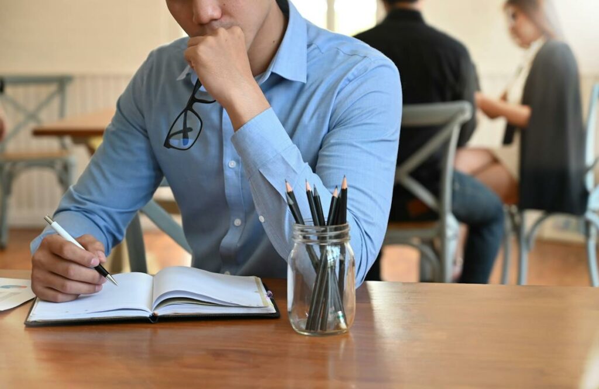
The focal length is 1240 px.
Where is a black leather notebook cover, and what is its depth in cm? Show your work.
Position in the image: (154, 317)
Opposite edges: (24, 322), (279, 311)
Size in the image = √((279 - 24)² + (322 - 311)²) = 255 px
Real size ≈ 31.0 cm
Distance from the camera = focal length × real size / size in the image = 1240 × 31.0 / 255 = 150.7 cm
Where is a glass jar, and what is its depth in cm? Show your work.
Position in the image: (320, 280)
Opposite edges: (320, 226), (322, 334)
Size in the image = √((322 - 320)² + (334 - 226)²) = 108 px
Real size ≈ 12.6 cm
Distance from the camera = focal length × real size / size in the image = 1240 × 12.6 / 108 = 144.7 cm
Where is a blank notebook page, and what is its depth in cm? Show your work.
Position in the image: (103, 299)
Opposite edges: (31, 316), (151, 288)
Size in the image = √((151 - 31)² + (316 - 288)²) = 123 px
Real size ≈ 15.5 cm
Distance from the camera = focal length × real size / size in the image = 1240 × 15.5 / 123 = 156.3 cm
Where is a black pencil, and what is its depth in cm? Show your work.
Position in the image: (343, 221)
Opposite edges: (342, 299), (344, 176)
Size in the image = √((344 - 342)² + (299 - 176)²) = 123 px
Real size ≈ 14.5 cm
Distance from the camera = focal length × real size / size in the image = 1240 × 14.5 / 123 = 146.2 cm
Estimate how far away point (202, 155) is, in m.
1.931
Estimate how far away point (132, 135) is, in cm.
201.8
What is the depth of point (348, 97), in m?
1.857
